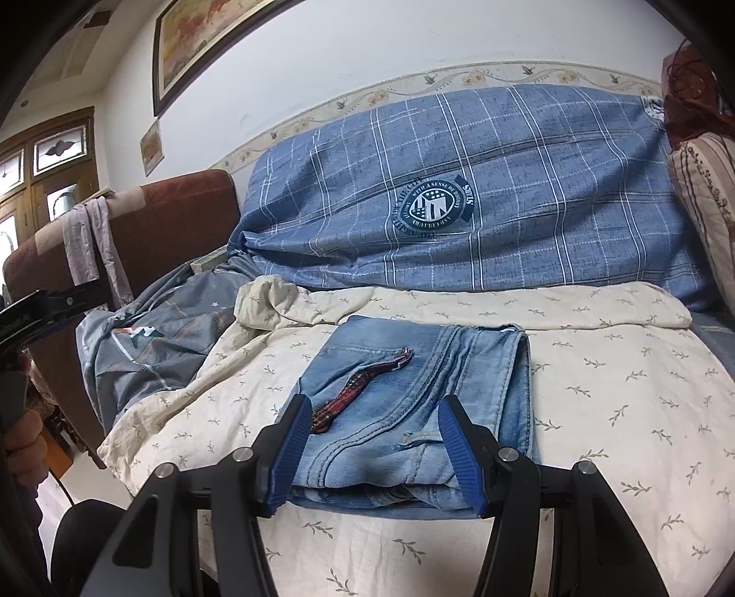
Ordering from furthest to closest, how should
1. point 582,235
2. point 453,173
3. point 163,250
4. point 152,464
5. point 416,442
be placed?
point 163,250, point 453,173, point 582,235, point 152,464, point 416,442

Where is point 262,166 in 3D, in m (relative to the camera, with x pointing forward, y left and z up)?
(0.659, 0.308, 0.440)

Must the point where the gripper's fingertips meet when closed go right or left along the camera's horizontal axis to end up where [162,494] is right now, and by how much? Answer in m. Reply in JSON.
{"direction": "left", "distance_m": 0.059}

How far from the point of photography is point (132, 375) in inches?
12.98

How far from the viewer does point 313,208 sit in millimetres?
613

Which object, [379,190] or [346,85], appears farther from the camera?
[346,85]

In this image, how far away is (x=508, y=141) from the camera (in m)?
0.399

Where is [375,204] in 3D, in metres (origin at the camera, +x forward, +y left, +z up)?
(0.542, -0.005, 0.245)

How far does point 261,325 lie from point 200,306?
16.9 centimetres

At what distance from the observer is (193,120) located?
917mm

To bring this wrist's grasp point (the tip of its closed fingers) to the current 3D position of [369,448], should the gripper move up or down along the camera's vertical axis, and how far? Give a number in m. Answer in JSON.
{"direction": "down", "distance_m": 0.040}

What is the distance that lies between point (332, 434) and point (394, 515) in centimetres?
7.7

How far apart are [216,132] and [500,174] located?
122.5 centimetres

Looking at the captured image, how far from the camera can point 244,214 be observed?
63.7cm

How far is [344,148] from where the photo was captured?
542 mm

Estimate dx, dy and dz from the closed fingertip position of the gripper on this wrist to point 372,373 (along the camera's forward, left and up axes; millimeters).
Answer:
(112, 1, -6)

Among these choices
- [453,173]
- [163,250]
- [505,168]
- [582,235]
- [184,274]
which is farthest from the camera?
[163,250]

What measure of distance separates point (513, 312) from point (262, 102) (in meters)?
1.138

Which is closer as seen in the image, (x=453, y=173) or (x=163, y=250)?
(x=453, y=173)

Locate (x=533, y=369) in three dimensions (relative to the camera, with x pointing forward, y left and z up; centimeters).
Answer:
(26.4, -17.1, -4.9)

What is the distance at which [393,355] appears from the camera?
0.257 meters

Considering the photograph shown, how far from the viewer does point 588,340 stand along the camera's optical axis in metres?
0.265

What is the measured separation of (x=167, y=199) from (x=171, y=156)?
2.399 ft

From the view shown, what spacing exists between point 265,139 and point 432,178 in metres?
0.787

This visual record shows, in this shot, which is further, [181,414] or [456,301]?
[456,301]

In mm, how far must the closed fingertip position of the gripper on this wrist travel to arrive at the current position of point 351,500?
91

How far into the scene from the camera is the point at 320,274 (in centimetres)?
59.5
